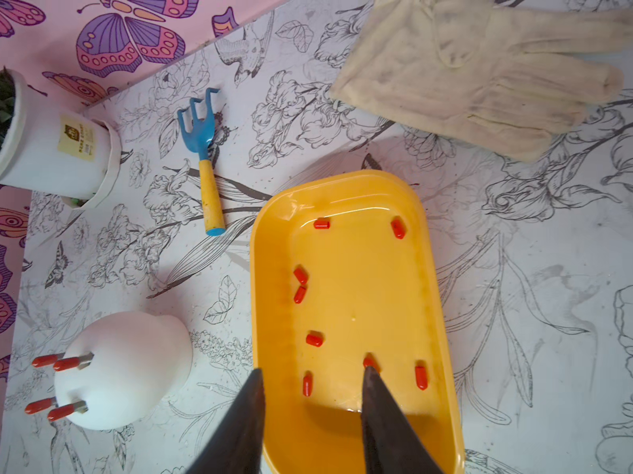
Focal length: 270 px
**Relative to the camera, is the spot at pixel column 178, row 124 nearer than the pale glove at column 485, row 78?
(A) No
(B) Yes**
(A)

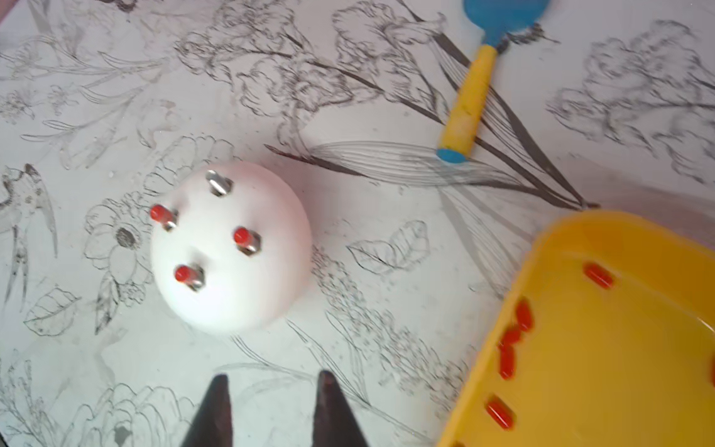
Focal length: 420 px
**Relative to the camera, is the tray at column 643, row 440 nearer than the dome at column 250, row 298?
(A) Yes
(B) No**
(B)

